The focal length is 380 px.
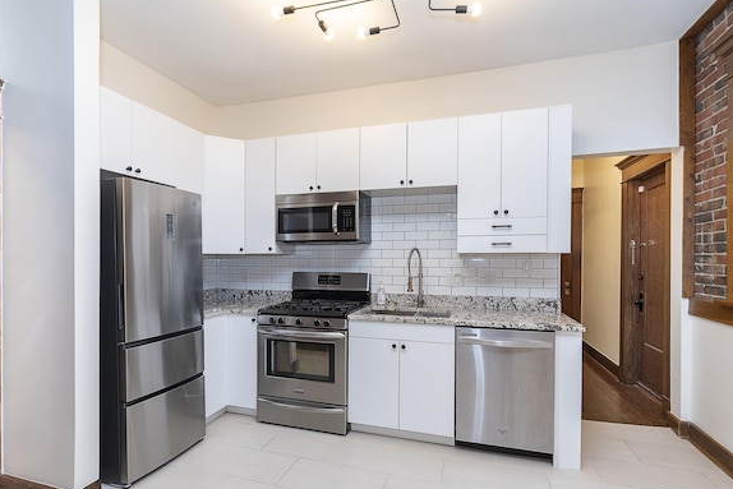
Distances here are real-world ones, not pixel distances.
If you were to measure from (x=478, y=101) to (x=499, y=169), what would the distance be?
83cm

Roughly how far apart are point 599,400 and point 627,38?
10.3 feet

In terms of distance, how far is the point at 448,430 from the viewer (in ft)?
8.84

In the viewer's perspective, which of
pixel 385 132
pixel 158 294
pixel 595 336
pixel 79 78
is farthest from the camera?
pixel 595 336

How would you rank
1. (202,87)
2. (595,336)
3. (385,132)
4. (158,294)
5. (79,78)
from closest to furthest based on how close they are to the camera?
(79,78)
(158,294)
(385,132)
(202,87)
(595,336)

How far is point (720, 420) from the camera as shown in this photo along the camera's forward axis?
2511mm

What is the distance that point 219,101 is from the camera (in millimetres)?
3997

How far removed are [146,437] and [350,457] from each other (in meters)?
1.29

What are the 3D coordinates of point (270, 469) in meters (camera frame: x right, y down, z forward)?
(-0.62, 1.44, 2.43)

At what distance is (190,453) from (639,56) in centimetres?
442

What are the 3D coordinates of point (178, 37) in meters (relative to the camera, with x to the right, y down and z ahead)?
(-1.40, -1.53, 2.82)

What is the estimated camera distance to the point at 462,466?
8.10 ft

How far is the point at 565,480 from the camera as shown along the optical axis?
2320mm

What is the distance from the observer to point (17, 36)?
2122 millimetres

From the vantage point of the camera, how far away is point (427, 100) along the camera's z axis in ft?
11.3

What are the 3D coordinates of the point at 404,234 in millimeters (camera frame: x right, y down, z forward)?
(340, -92, 3455)

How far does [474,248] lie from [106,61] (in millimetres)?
3156

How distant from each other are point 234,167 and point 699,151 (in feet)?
12.1

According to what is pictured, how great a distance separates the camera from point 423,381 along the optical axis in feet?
9.02

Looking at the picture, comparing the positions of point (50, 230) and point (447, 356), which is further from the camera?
point (447, 356)

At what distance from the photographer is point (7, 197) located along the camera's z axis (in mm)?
2150

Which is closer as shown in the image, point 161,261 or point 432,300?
point 161,261
